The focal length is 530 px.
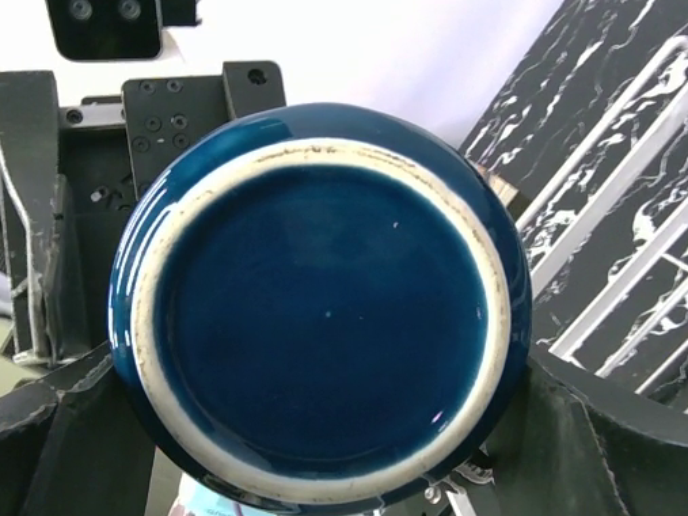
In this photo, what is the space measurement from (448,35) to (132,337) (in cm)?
66.0

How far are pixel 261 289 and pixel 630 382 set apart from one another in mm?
333

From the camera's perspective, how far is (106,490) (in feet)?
0.322

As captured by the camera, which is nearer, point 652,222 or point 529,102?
point 652,222

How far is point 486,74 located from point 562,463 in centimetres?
67.3

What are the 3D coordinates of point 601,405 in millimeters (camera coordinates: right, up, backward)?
(40, -23, -83)

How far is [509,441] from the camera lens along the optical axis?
0.387 feet

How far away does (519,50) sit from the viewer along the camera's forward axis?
0.662 metres

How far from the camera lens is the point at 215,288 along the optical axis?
97mm

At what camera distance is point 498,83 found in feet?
2.200

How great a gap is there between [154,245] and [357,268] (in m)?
0.036

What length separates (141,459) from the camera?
0.115 metres

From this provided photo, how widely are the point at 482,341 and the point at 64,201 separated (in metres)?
0.122

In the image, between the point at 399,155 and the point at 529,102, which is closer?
the point at 399,155

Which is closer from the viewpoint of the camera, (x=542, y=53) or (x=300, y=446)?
(x=300, y=446)

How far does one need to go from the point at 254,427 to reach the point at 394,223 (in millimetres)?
47

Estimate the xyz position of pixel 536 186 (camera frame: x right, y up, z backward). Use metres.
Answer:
(0.188, 0.069, -0.521)

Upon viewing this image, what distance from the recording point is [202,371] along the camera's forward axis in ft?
0.324

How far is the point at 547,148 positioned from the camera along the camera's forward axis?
0.533m

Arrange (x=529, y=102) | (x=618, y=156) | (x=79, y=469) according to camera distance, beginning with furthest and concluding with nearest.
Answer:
(x=529, y=102)
(x=618, y=156)
(x=79, y=469)

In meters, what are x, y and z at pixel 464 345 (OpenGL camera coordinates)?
(0.023, -0.016, -0.100)

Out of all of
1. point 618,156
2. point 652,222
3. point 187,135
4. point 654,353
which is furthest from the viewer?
point 618,156

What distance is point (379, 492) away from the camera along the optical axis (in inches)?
3.98
